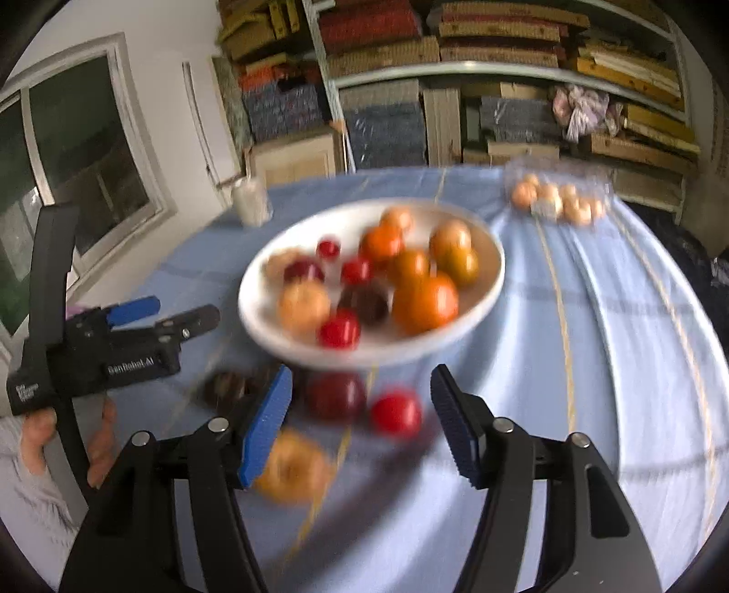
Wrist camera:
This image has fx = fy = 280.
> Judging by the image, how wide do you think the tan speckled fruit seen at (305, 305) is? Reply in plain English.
Around 1.8 inches across.
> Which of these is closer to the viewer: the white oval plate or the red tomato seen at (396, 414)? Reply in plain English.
The red tomato sits closer.
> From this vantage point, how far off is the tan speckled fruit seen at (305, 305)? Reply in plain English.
That's 8.8 inches.
